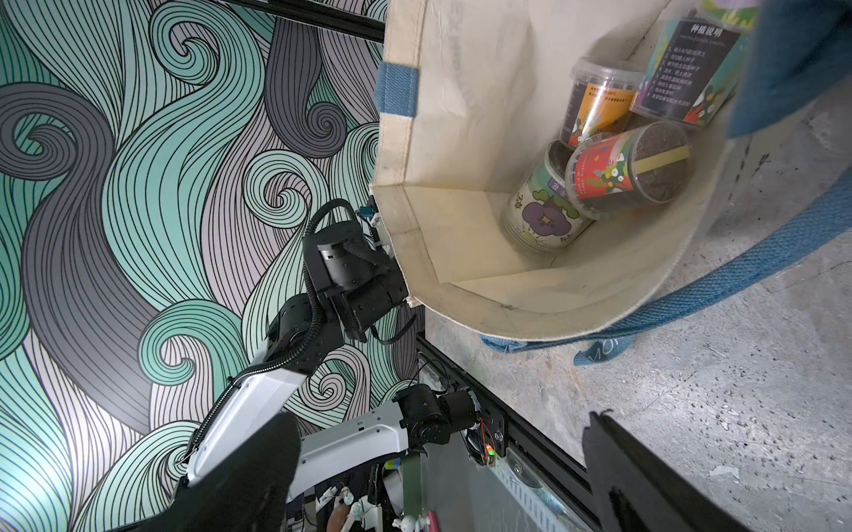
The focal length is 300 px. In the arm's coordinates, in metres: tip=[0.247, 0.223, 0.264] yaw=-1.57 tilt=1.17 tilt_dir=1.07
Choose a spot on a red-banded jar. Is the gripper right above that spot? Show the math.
Red-banded jar: pixel (632, 165)
Where the gripper would land: (775, 343)
Offset right in the picture ≈ -0.055 m
Offset up in the picture ≈ 0.120 m
Picture right, in the arm's axes = (cos(yaw), sin(yaw)) = (cos(-1.57), sin(-1.57)) = (0.001, -1.000)
Picture up, in the arm's axes = (-sin(yaw), cos(yaw)) = (1.000, 0.001)
Move = offset right * picture right + offset up * picture up = -0.055 * (0.001, -1.000) + 0.120 * (1.000, 0.001) = (0.120, 0.055) m
Target = tip + move = (0.247, 0.223) + (0.120, 0.055) = (0.367, 0.278) m
Distance to move = sqrt(0.120^2 + 0.055^2) = 0.132 m
Lined up (within 0.02 m)? 0.132 >= 0.02, so no
